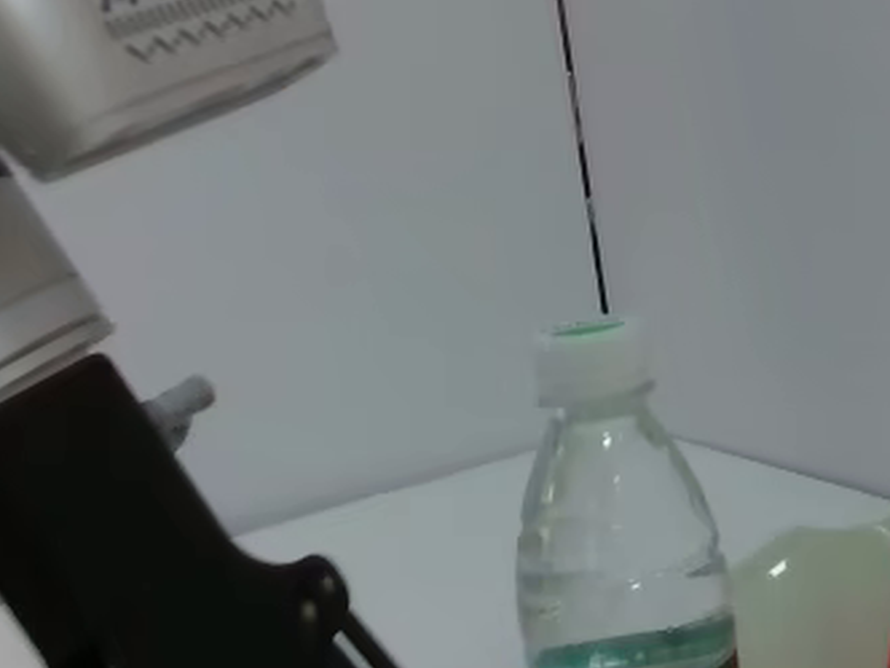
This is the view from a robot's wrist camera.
The breadth of the bottle cap is about 1.1 in.
In this image, the depth of the bottle cap is roughly 17.0 in.
